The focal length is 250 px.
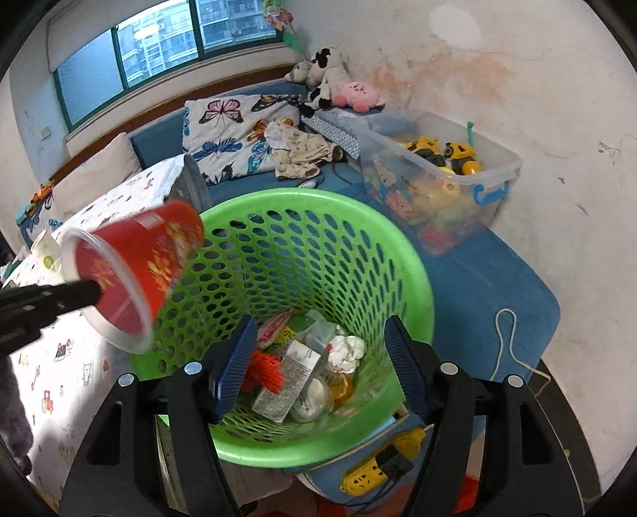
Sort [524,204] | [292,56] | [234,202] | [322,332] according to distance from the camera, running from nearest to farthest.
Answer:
[234,202] < [322,332] < [524,204] < [292,56]

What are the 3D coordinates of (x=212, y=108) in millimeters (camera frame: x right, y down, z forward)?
(-510, -700, 928)

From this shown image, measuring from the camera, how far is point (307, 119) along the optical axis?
108.9 centimetres

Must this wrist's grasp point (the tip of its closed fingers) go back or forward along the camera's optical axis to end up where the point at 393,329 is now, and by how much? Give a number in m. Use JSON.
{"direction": "back", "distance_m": 0.024}

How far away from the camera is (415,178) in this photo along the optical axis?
51.9 centimetres

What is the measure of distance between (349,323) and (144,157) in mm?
1304

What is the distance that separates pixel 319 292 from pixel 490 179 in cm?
40.6

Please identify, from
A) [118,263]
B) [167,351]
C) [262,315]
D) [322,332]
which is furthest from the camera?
[262,315]

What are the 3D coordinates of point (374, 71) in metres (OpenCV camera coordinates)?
(0.235, -0.802, 0.821)

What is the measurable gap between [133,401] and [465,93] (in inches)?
33.48

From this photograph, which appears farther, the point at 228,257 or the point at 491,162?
the point at 491,162

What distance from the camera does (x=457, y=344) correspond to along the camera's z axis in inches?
16.16

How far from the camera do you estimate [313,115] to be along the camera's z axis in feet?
3.50

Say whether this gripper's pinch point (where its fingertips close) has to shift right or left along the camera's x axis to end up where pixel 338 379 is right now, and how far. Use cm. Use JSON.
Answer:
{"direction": "right", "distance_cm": 2.3}

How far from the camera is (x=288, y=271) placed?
1.157ft

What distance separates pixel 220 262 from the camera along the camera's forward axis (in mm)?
294

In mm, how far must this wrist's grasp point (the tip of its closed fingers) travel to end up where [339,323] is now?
277

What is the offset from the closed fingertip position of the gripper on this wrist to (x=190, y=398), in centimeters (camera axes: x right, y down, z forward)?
(-4.0, 0.6, -7.2)

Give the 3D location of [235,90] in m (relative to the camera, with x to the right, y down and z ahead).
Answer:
(-0.459, -0.900, 1.053)

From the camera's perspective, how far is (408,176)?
0.54 m

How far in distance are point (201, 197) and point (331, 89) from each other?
79.6 cm

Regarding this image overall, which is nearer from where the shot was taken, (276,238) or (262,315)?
(276,238)

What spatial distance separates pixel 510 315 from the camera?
0.42 metres

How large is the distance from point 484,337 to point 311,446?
45.5 cm

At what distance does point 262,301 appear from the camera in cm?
37.9

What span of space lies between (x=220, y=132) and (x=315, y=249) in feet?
3.24

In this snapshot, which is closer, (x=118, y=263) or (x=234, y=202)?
(x=118, y=263)
